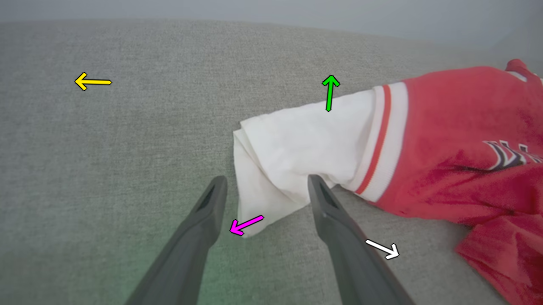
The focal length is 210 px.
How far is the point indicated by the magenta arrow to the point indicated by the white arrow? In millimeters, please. 115 mm.
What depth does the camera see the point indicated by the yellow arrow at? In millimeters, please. 174 mm.
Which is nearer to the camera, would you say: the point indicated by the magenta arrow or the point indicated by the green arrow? The point indicated by the magenta arrow.
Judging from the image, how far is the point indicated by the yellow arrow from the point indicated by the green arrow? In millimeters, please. 236 mm.
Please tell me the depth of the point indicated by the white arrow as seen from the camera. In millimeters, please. 142 mm.
